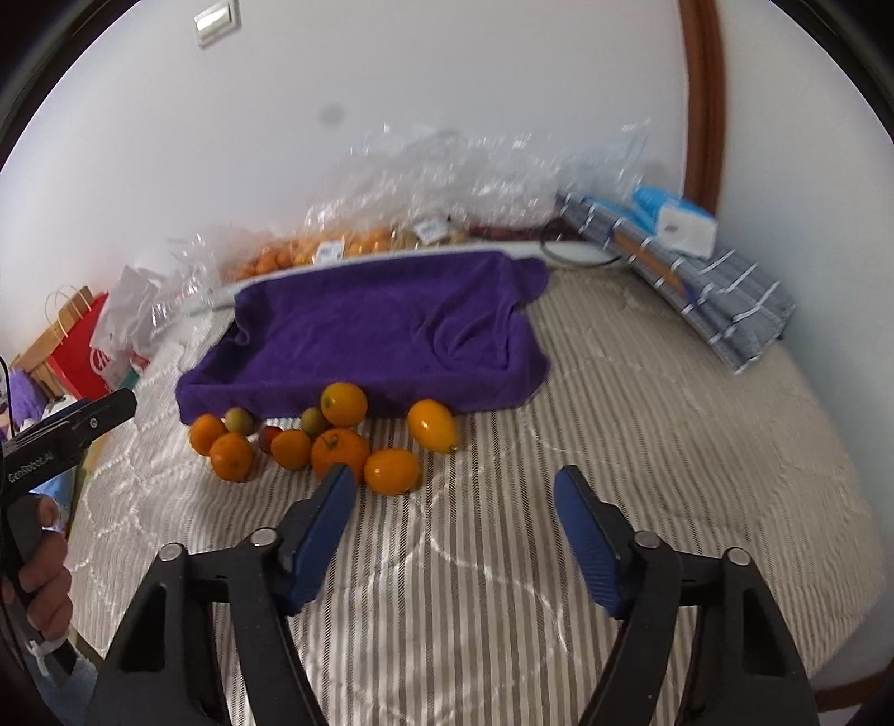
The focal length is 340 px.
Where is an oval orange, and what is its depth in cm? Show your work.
Position in the image: (393, 471)
Edges: (363, 472), (422, 472)
Size in pixels = 422 - 363 = 59 px
Actual size ≈ 3.9 cm
Distance from the camera = focal length * actual size / size in pixels = 340 * 3.9 / 59 = 22.5 cm
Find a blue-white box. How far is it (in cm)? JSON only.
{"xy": [680, 223], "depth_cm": 33.1}
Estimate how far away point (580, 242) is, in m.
0.41
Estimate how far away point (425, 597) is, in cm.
17.4
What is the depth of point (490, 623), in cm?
15.9
